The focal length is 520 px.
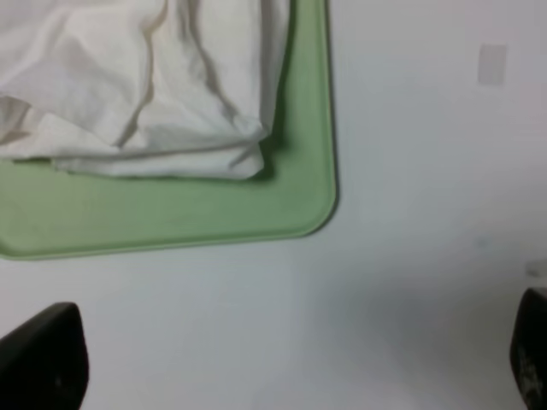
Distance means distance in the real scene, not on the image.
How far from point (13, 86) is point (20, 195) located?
0.329 feet

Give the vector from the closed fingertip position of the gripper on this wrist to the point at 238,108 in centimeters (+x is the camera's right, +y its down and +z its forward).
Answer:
(-2.8, -9.1, 19.0)

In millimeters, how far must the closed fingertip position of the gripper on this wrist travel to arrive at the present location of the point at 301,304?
278

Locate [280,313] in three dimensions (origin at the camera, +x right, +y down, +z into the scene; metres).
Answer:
(0.002, 0.081, 0.398)

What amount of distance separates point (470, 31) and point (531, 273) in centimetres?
19.0

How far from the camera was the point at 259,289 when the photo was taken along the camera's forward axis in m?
0.395

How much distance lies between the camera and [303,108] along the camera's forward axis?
1.246 ft

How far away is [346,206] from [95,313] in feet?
0.670

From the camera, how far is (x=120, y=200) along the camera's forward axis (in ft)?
1.246

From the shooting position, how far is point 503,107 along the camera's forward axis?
388 millimetres

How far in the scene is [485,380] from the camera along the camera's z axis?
0.414 metres

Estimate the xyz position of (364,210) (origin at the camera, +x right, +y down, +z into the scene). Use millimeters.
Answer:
(65, 1, 392)

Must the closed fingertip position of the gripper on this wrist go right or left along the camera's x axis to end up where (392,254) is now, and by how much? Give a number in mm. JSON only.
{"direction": "right", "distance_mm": 84}

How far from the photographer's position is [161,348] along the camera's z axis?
1.298 feet

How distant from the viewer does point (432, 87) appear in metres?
0.383

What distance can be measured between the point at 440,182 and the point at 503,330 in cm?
12.9

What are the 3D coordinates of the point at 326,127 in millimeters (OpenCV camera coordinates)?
(35, -60, 380)

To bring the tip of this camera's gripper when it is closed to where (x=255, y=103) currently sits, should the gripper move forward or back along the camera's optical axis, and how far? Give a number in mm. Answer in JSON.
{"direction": "forward", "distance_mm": 194}

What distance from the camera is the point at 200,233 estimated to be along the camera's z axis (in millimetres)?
385

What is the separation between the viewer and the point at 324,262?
1.297ft

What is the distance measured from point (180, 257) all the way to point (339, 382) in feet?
0.516

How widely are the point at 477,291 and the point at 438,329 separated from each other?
1.64 inches
